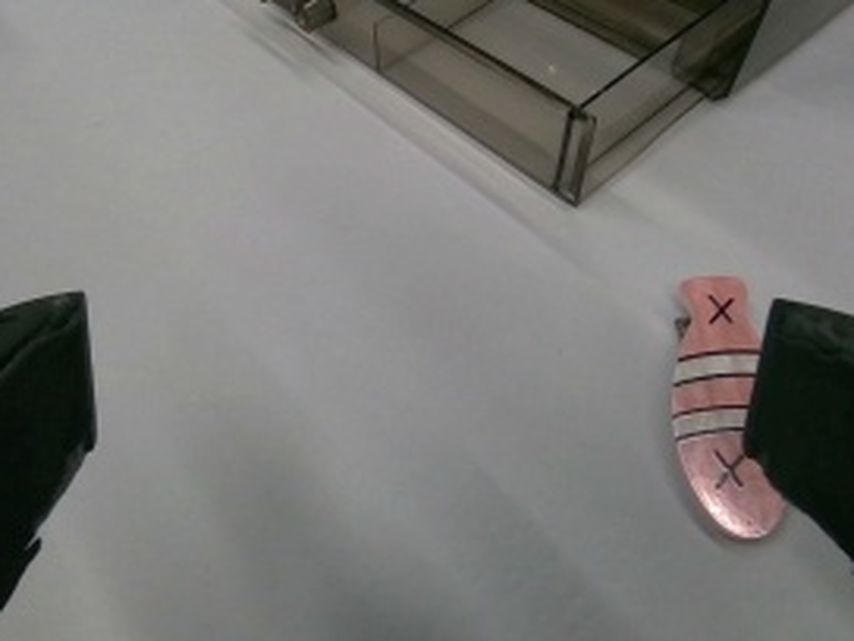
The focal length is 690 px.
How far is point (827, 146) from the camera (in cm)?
18.7
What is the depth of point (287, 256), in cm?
17.8
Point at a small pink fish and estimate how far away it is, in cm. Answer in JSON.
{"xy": [733, 491], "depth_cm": 13.1}
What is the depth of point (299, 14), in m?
0.214
